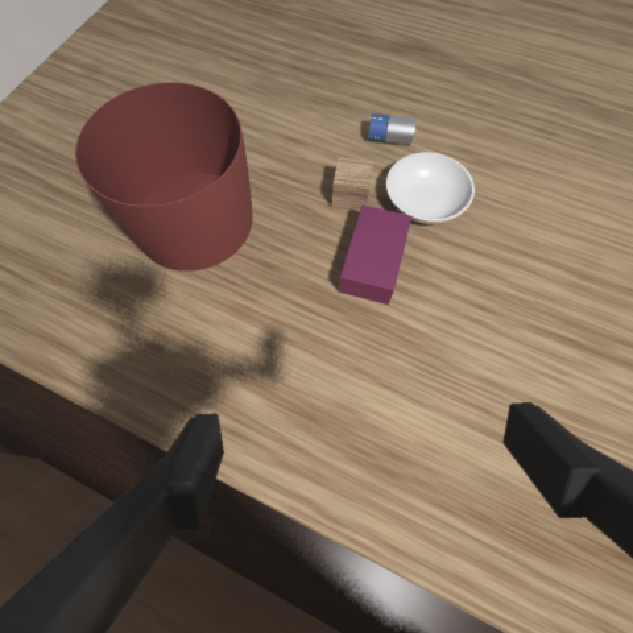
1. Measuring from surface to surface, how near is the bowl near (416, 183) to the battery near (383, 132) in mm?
38
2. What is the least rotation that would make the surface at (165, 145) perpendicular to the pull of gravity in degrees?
86
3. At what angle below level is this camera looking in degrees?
65
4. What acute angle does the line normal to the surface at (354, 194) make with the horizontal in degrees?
1
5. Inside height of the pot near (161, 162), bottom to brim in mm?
120
